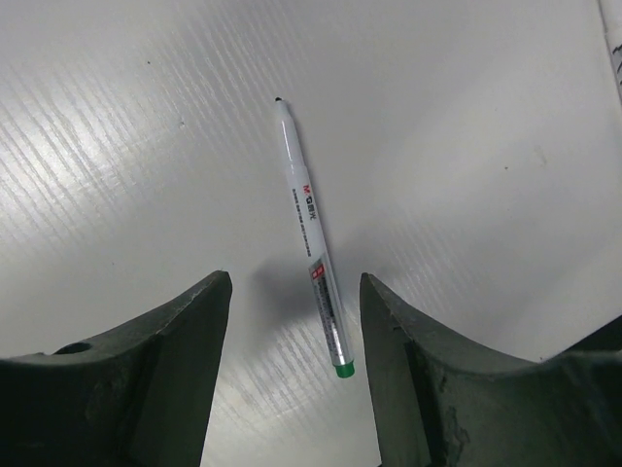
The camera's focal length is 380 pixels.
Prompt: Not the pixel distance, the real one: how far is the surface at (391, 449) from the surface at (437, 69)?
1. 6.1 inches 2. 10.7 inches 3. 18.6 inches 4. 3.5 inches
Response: 1. 6.1 inches

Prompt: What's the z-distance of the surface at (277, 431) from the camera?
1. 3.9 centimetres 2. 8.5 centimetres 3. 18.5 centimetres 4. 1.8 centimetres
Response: 3. 18.5 centimetres

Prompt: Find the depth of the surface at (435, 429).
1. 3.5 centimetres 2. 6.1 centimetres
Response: 2. 6.1 centimetres

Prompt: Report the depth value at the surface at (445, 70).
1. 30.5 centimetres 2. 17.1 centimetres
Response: 2. 17.1 centimetres

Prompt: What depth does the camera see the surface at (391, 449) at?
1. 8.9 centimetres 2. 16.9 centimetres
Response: 1. 8.9 centimetres

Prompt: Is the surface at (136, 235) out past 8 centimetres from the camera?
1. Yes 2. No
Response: 1. Yes

